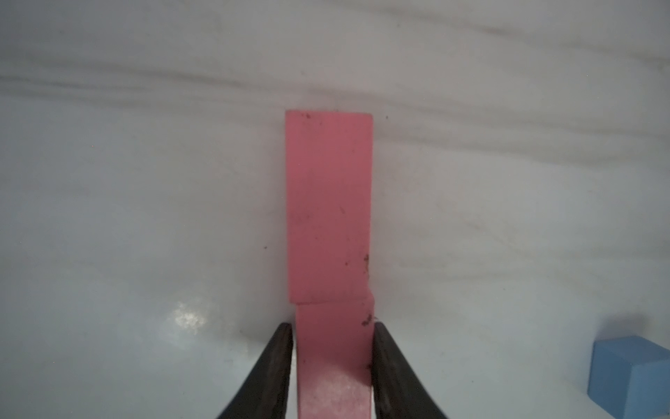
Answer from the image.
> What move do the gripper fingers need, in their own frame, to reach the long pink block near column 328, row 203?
left by 0.1 centimeters, then up by 5.4 centimeters, then forward by 0.5 centimeters
